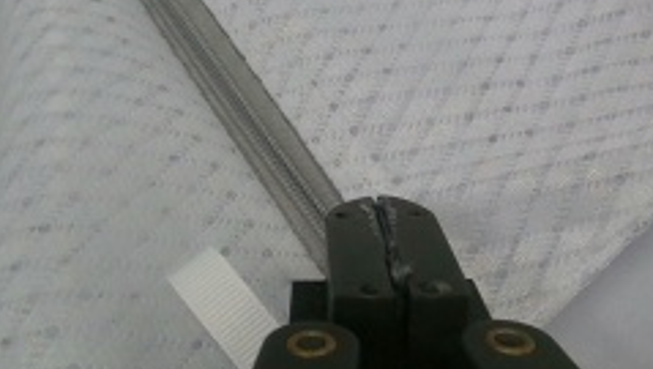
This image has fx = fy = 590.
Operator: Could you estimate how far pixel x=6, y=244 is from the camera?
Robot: 10.7 cm
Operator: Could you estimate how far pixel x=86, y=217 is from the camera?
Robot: 10.6 cm
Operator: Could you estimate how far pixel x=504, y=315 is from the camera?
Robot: 9.0 cm
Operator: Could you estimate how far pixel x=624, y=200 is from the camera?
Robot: 9.5 cm
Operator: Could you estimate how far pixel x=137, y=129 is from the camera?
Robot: 11.8 cm
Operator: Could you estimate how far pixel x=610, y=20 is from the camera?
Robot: 11.3 cm
